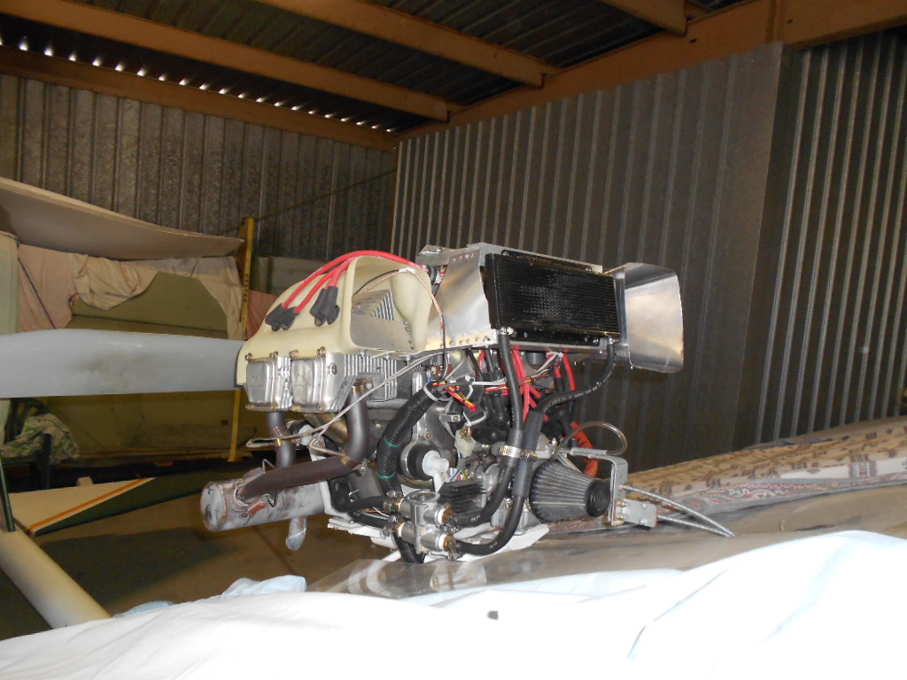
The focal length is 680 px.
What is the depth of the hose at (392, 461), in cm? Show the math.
Edges: (423, 387), (405, 561)
Real span: about 24.6 cm
Apparent span = sqrt((423 - 405)^2 + (561 - 387)^2) = 175 px
Depth = focal length * real span / apparent span = 680 * 24.6 / 175 = 95.6 cm
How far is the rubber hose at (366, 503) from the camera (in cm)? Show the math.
Edges: (338, 510), (388, 511)
Real span: about 6.8 cm
Apparent span = sqrt((388 - 338)^2 + (511 - 510)^2) = 50 px
Depth = focal length * real span / apparent span = 680 * 6.8 / 50 = 92.5 cm
